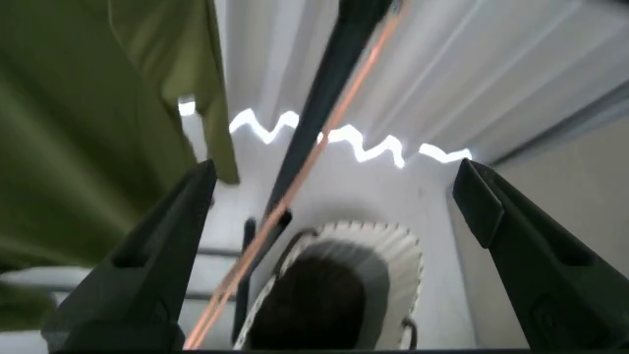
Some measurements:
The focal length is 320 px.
- Give me the depth of point column 158, row 136. (in centimeters) Number only.
= 40.8
- What is the depth value of point column 345, row 210, in centimeters? Number only.
= 126.7
- Estimate the distance between the camera and point column 515, row 147. (in centimeters) Number only.
= 134.9
- Depth reading at point column 425, row 202, in centimeters? Number only.
= 137.9
- What's the depth of point column 284, row 323 in this frame, in centimeters? Number only.
= 100.0
- Depth estimate for point column 81, row 39, please. (in centimeters) Number only.
= 24.7
- In this picture, how far from the camera is point column 440, row 334, in centimeters? Number only.
= 115.7
